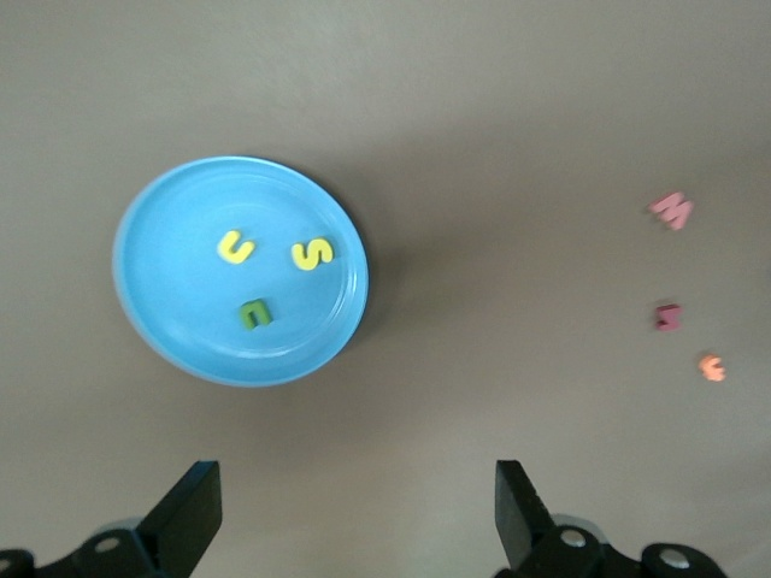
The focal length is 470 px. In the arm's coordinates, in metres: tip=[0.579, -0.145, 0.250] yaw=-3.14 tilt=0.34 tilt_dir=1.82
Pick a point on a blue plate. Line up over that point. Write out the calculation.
Blue plate: at (239, 261)
Spot straight below the gripper: (350, 252)
Offset right in the picture ≈ -0.091 m
Offset up in the picture ≈ -0.005 m
Picture right, in the arm's axes = (cos(yaw), sin(yaw)) = (cos(-3.14), sin(-3.14)) = (-1.000, -0.002)
Picture up, in the arm's axes = (-sin(yaw), cos(yaw)) = (0.002, -1.000)
Move = offset right · picture right + offset up · picture up = -0.091 · (-1.000, -0.002) + (-0.005) · (0.002, -1.000) = (0.091, 0.005) m
Goal = tip + move = (0.579, -0.145) + (0.091, 0.005) = (0.670, -0.140) m
Distance to move = √(0.091² + 0.005²) = 0.091 m
Lined up already (within 0.02 m)? 0.091 ≥ 0.02, so no
